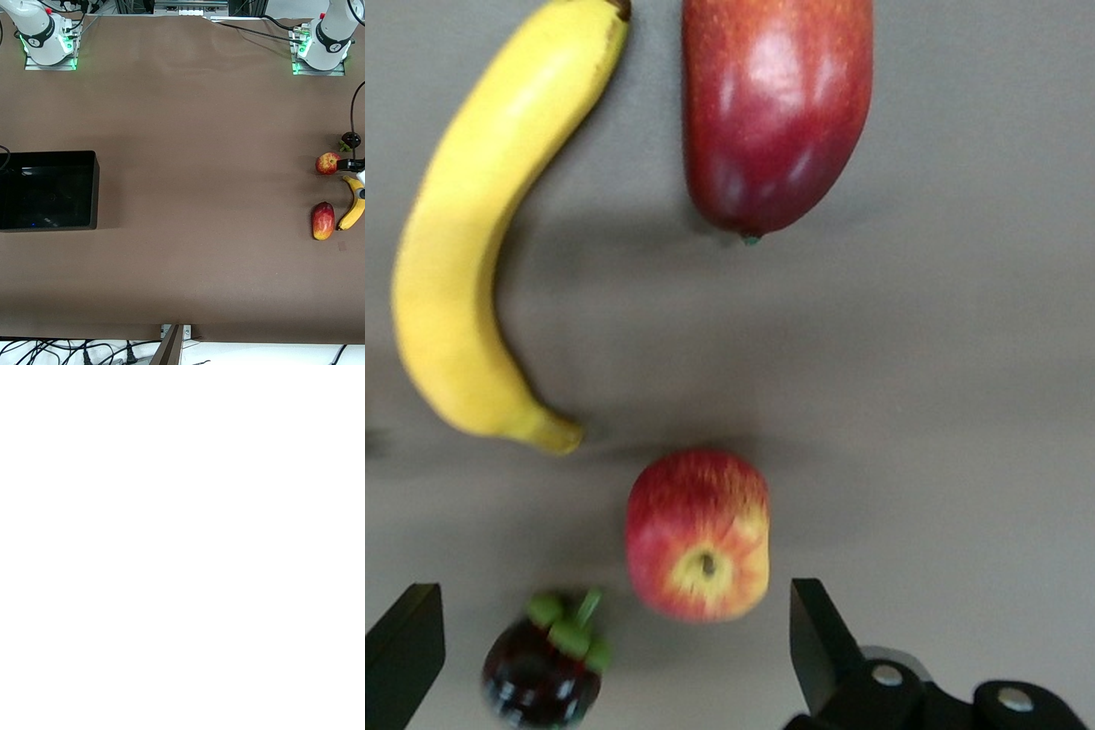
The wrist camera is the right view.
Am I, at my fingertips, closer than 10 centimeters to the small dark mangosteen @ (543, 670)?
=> nope
